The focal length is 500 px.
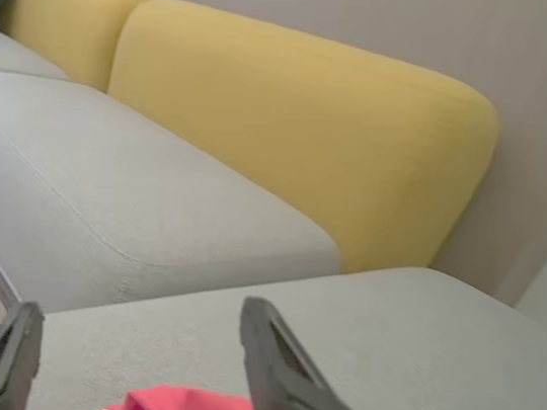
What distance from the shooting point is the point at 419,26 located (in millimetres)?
1342

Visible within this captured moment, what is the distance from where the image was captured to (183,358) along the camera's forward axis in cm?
47.9

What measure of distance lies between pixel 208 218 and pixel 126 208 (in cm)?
14.8

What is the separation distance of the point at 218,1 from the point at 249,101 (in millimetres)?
672

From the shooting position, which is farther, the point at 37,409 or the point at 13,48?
the point at 13,48

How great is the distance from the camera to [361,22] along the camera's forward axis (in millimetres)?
1439

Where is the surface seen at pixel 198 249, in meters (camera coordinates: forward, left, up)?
(0.778, 0.114, -0.070)

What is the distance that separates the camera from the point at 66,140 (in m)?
0.998

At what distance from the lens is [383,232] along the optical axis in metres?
1.092

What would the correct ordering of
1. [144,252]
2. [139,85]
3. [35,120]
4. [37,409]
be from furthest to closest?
[139,85], [35,120], [144,252], [37,409]

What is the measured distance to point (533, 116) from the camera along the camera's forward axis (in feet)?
3.839

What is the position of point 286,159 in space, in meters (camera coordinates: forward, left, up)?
(1.215, -0.025, 0.101)

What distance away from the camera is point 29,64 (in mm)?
1657

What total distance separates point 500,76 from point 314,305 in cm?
76.9

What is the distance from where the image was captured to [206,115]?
1403mm

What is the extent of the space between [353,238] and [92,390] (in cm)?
77.5

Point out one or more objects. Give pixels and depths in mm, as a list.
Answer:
- seat (452, 398): 620 mm

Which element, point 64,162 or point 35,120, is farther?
point 35,120
